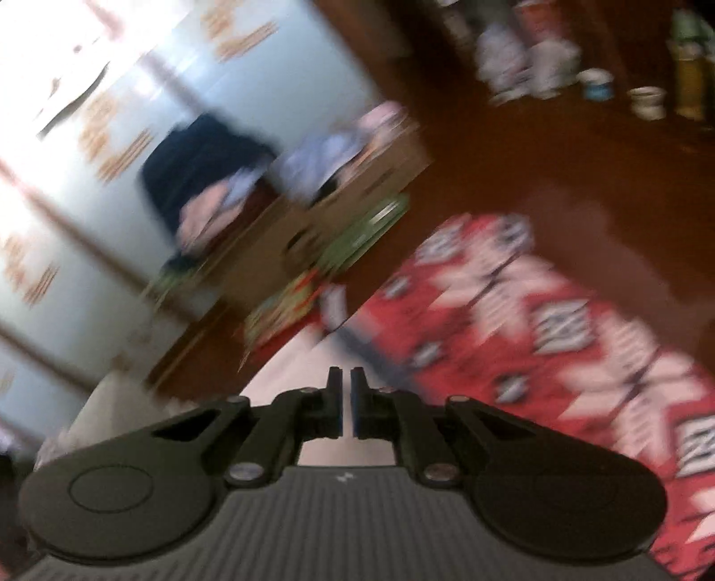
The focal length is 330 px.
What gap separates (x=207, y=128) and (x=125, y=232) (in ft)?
1.65

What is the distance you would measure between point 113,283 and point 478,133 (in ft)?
5.23

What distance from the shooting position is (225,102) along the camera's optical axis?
102.2cm

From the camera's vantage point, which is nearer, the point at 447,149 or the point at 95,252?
the point at 95,252

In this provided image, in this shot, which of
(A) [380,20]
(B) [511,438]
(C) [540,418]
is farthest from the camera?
(A) [380,20]

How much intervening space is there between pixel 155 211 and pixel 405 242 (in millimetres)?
816

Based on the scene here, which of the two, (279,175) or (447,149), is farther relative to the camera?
(447,149)

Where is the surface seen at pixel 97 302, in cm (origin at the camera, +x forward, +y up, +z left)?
(108.1, -3.5, 100.5)

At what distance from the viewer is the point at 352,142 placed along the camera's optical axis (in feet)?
3.58

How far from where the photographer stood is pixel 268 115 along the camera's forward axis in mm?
1126

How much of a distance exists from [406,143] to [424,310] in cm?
92.8

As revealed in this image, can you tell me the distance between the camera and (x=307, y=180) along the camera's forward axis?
101.8 centimetres

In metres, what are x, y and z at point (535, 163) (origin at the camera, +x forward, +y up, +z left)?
(0.933, 0.446, -0.653)

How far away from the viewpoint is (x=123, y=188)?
957mm

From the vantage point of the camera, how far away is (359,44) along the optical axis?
3.603 feet

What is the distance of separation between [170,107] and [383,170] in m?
0.80

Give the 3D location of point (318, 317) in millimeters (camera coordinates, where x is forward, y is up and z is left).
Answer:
(994, -70, 75)

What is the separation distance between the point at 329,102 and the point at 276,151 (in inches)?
16.94

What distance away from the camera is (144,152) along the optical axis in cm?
94.2

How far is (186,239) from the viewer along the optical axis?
0.92m

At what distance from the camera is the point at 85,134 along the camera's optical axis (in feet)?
2.60

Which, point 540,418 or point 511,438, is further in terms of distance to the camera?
point 540,418

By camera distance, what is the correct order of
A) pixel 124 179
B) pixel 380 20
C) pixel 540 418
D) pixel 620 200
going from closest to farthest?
pixel 540 418 → pixel 620 200 → pixel 124 179 → pixel 380 20
